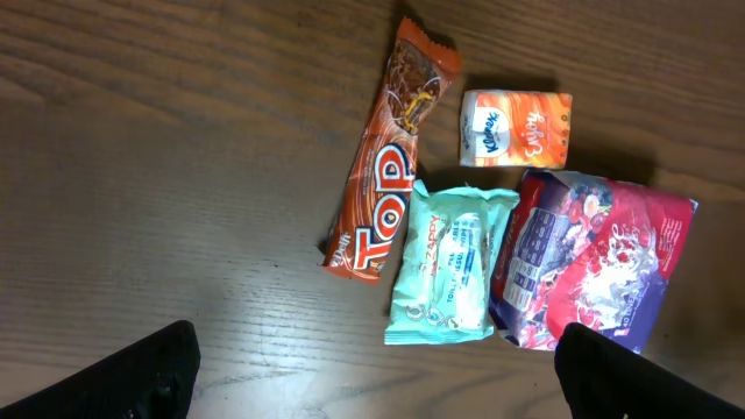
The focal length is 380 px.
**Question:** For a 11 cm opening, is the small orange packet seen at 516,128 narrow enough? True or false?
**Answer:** true

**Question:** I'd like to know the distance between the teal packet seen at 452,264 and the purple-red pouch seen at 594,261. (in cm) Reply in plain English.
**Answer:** ~9.6 cm

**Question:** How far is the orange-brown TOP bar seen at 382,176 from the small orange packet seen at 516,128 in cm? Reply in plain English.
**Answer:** The distance is about 9.5 cm.

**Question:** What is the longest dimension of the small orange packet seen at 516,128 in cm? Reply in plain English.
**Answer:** Roughly 7.5 cm.

